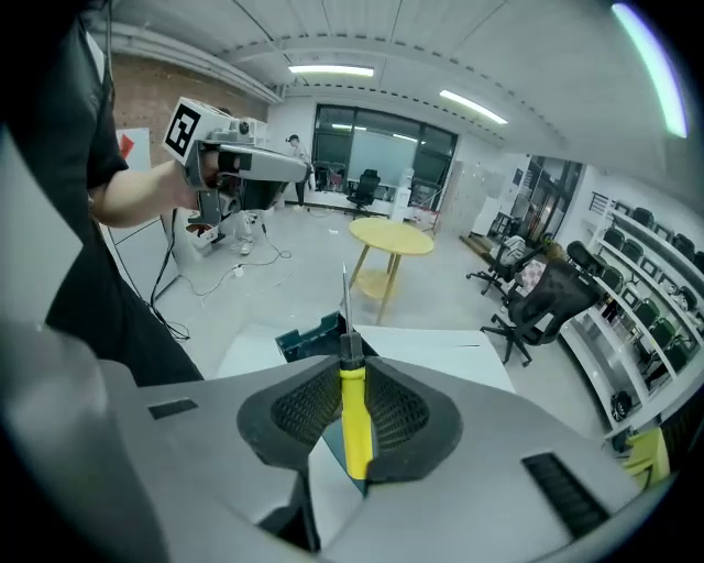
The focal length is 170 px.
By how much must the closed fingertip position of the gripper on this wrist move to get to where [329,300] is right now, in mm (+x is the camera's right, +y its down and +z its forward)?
(-217, 192, 1432)

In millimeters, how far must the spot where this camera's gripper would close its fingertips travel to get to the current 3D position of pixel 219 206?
223

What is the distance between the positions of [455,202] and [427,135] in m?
1.847

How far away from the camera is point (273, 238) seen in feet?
7.878

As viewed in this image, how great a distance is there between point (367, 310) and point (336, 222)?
7.633 feet

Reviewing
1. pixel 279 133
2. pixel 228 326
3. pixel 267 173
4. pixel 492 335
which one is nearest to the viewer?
pixel 267 173

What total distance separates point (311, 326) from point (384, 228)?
0.947 meters

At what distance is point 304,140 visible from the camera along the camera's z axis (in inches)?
128.70

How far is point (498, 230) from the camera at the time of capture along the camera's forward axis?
4015 mm

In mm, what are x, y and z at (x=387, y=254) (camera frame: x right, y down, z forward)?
(520, -305, 2470)

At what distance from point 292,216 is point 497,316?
152.29 inches

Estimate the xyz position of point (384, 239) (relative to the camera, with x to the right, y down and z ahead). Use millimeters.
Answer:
(195, -223, 1021)

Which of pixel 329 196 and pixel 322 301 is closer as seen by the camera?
pixel 322 301

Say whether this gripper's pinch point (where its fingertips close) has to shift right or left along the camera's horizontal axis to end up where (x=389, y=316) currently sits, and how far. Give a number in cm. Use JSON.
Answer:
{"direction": "right", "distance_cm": 34.4}

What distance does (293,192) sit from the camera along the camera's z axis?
3732 mm

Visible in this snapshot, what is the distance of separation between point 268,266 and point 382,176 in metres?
3.649

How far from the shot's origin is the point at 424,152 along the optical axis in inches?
136.47

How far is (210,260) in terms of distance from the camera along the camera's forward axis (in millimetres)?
1724

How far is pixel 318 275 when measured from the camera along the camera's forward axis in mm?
1819

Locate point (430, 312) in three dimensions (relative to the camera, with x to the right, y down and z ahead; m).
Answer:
(0.793, 0.392, 1.595)

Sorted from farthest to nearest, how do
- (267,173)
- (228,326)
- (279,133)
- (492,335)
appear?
1. (279,133)
2. (492,335)
3. (228,326)
4. (267,173)

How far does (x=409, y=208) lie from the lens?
149.79 inches

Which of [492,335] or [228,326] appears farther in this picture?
[492,335]

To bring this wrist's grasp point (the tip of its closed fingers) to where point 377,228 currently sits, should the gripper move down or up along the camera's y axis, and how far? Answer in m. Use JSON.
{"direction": "up", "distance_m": 0.388}

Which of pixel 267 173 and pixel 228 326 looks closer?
pixel 267 173

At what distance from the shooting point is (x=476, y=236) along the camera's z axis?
386.5 centimetres

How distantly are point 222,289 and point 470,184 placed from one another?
4985mm
